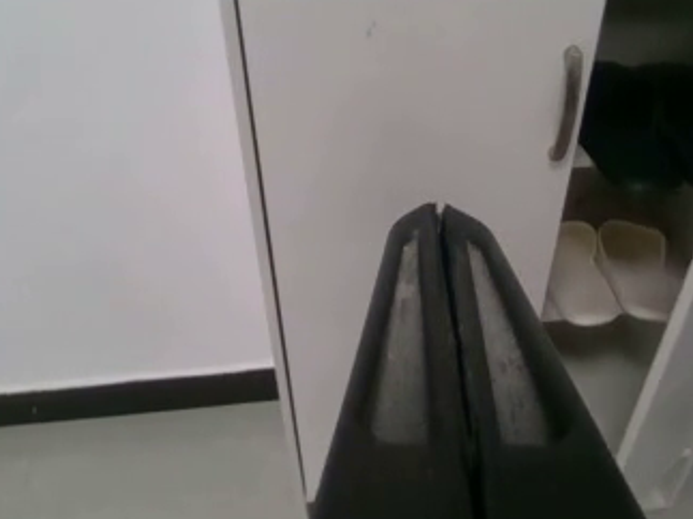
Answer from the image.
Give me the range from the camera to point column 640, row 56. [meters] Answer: Roughly 0.782m.
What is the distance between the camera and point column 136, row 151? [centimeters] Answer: Close to 80.9cm.
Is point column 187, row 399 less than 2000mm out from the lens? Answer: Yes
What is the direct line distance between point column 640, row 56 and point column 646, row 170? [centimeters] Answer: I get 25.5cm.
